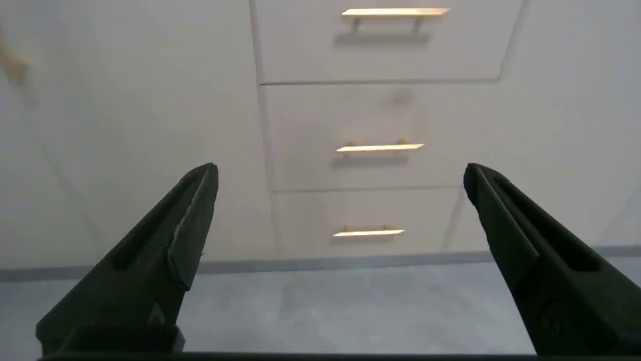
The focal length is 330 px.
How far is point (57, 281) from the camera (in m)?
0.844
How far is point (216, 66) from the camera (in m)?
0.503
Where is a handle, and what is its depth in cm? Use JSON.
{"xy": [391, 230], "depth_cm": 73.2}
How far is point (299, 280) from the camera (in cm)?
83.8
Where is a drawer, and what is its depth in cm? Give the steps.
Location: (448, 46)
Edges: (258, 41), (508, 41)
Span in the image = 508 - 258 = 250 px
Real span: about 39.1 cm
Depth = focal length * real span / span in the image = 330 * 39.1 / 250 = 51.6 cm
